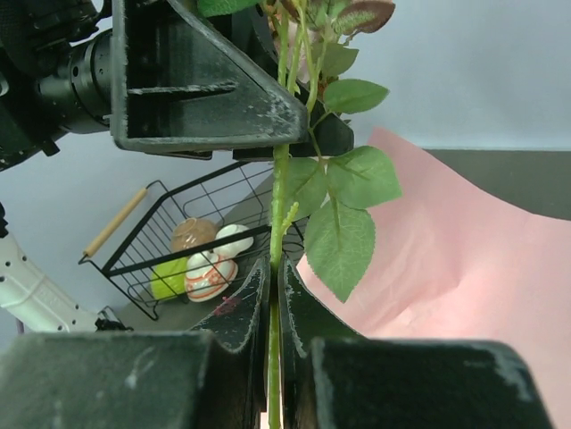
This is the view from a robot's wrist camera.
please estimate depth for the surface at (169, 246)
88.6 cm
In this picture, how far from the camera is the surface at (59, 160)?
73.9 cm
If you stretched a string from the surface at (130, 175) straight to the surface at (59, 160), how long would it be?
15.0 cm
Estimate the camera's range to the surface at (417, 231).
48.5 cm
What's the range from the camera to the surface at (252, 287)?
10.7 cm
